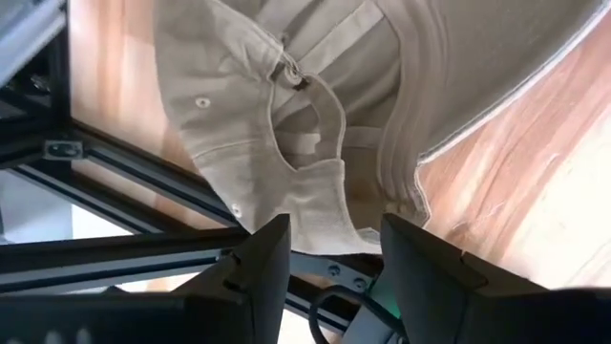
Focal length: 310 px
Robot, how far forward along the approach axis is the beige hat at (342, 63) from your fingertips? approx. 11.5 centimeters
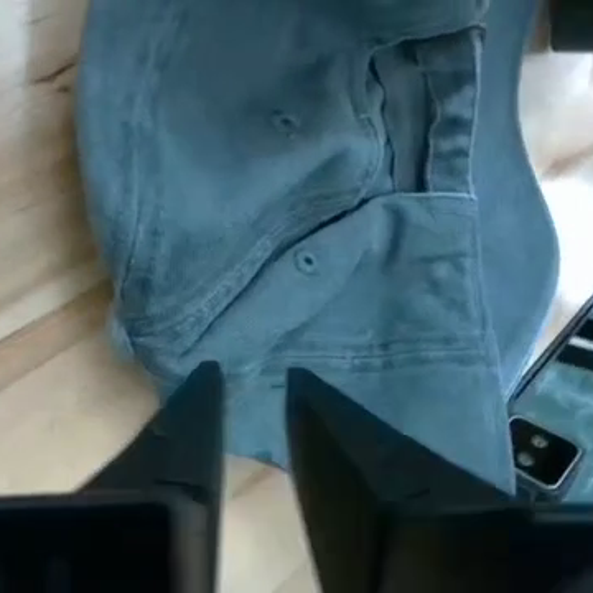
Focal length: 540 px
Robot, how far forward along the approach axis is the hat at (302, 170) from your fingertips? approx. 6.1 centimeters
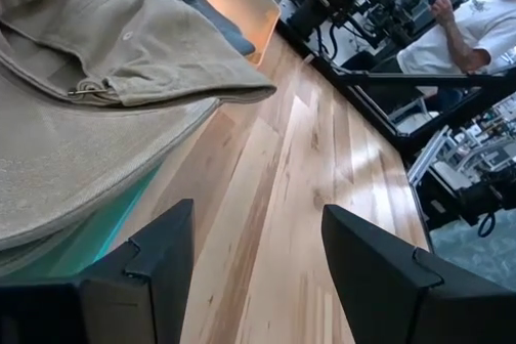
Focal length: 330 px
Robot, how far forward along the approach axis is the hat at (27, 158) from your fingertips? approx. 3.7 centimeters
